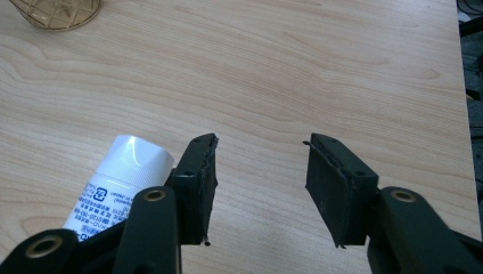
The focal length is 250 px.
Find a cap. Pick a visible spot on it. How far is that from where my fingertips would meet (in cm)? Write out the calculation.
Where the fingertips would meet: pixel (260, 151), depth: about 11.2 cm
Cap: pixel (136, 162), depth: about 13.1 cm
Forward = object depth - fingertip depth = 13.1 - 11.2 = 1.9 cm
Right of the fingertips: about -6.4 cm
Down from the fingertips: about 0.7 cm
Straight-line distance = sqrt(forward^2 + right^2 + down^2) = sqrt(1.9^2 + (-6.4)^2 + 0.7^2) = 6.7 cm
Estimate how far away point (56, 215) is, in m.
0.153
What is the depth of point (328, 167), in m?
0.083
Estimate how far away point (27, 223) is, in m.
0.151
